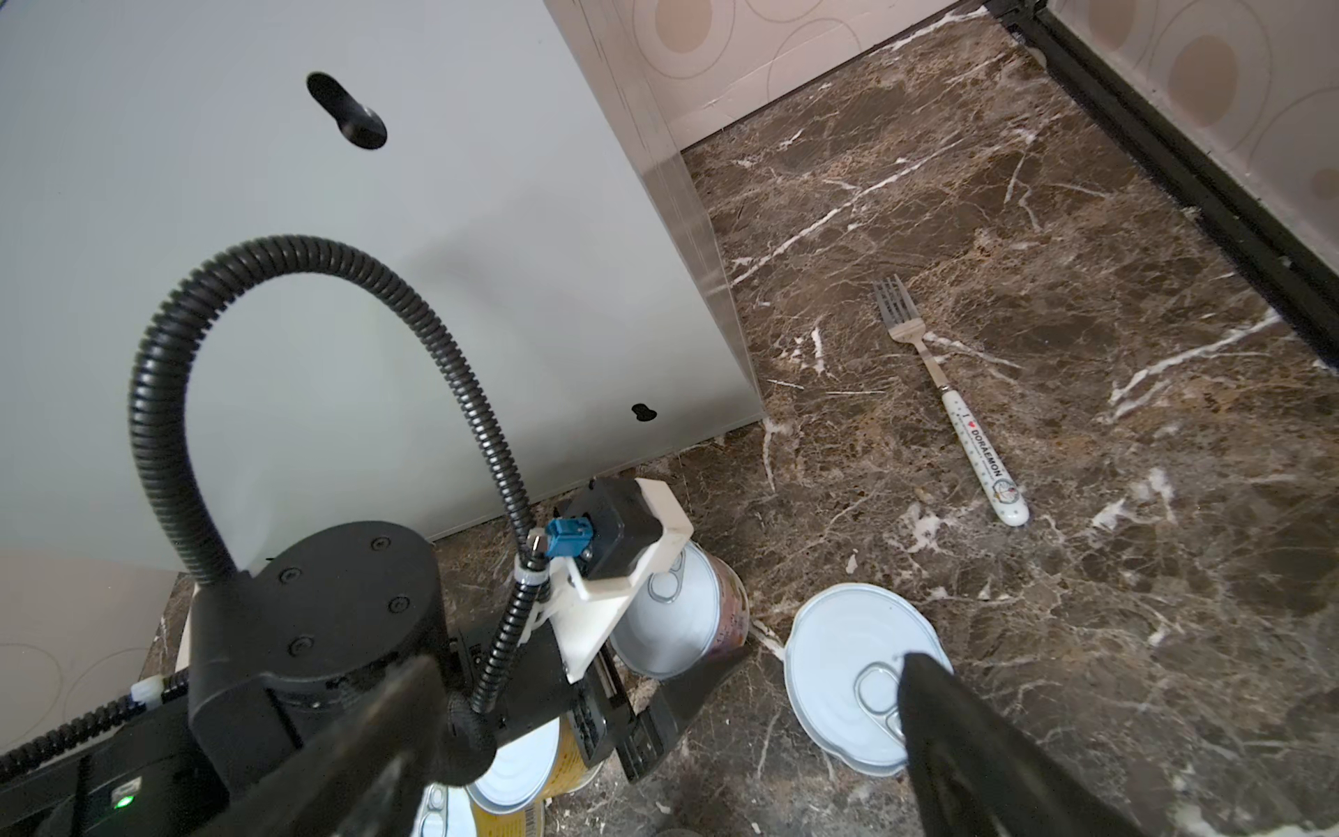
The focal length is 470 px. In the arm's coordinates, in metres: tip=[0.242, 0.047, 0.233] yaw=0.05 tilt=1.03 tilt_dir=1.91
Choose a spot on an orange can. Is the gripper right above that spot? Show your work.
Orange can: pixel (855, 674)
Going straight down, the gripper lands at: (810, 683)
Gap right in the picture ~ 0.021 m
Gap up in the picture ~ 0.003 m
Picture right, in the arm's axes = (cos(yaw), sin(yaw)) = (cos(0.05), sin(0.05)) = (0.999, 0.050)
Picture up, in the arm's axes = (-sin(yaw), cos(yaw)) = (-0.050, 0.999)
Move = gap right * picture right + gap up * picture up = 0.021 * (0.999, 0.050) + 0.003 * (-0.050, 0.999) = (0.021, 0.004) m
Goal = tip + move = (0.242, 0.047) + (0.021, 0.004) = (0.263, 0.051) m
Length of the move = sqrt(0.021**2 + 0.004**2) = 0.021 m
Lined up (within 0.02 m)? 0.021 >= 0.02, so no
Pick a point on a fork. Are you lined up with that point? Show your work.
Fork: pixel (949, 405)
Going straight down, the gripper lands at: (810, 683)
Gap right in the picture ~ 0.099 m
Gap up in the picture ~ 0.143 m
Picture right, in the arm's axes = (cos(yaw), sin(yaw)) = (cos(0.05), sin(0.05)) = (0.999, 0.050)
Picture up, in the arm's axes = (-sin(yaw), cos(yaw)) = (-0.050, 0.999)
Move = gap right * picture right + gap up * picture up = 0.099 * (0.999, 0.050) + 0.143 * (-0.050, 0.999) = (0.092, 0.148) m
Goal = tip + move = (0.242, 0.047) + (0.092, 0.148) = (0.334, 0.195) m
Length of the move = sqrt(0.092**2 + 0.148**2) = 0.174 m
Lined up (within 0.02 m)? 0.174 >= 0.02, so no
